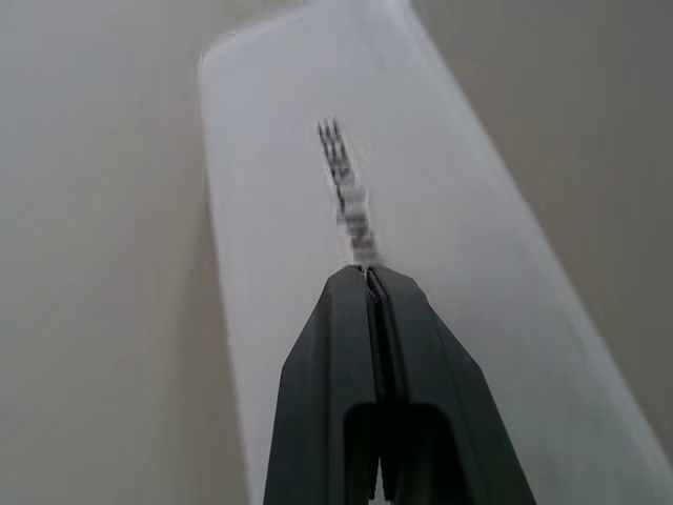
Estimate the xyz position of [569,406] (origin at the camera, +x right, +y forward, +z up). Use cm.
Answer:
(4.9, 8.6, -3.2)

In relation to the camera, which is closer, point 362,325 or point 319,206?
point 362,325

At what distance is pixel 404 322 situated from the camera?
0.07 m

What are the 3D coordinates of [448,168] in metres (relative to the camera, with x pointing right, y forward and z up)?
(0.029, 0.108, 0.022)

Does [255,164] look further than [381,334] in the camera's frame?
Yes

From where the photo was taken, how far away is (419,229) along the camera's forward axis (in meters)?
0.10

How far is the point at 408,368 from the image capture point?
61 millimetres

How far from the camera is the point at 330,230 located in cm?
10.7

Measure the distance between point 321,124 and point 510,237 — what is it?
0.06m

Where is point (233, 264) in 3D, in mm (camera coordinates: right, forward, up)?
(-28, 116, -3)

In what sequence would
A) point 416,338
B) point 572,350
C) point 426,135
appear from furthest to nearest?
point 426,135
point 572,350
point 416,338

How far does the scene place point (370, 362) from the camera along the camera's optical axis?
6.2 centimetres

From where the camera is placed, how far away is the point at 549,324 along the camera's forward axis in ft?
0.30

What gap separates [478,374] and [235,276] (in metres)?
0.07

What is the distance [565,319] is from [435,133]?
0.06 m

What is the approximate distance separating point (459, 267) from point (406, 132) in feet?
0.14

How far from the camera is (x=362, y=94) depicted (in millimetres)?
124

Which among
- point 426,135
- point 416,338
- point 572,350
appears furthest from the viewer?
point 426,135

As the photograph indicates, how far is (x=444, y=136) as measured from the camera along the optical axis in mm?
112

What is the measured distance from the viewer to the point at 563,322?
3.58 inches

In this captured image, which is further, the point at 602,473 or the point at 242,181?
the point at 242,181

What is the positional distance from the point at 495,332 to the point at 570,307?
0.71 inches

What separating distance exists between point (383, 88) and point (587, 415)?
0.10m
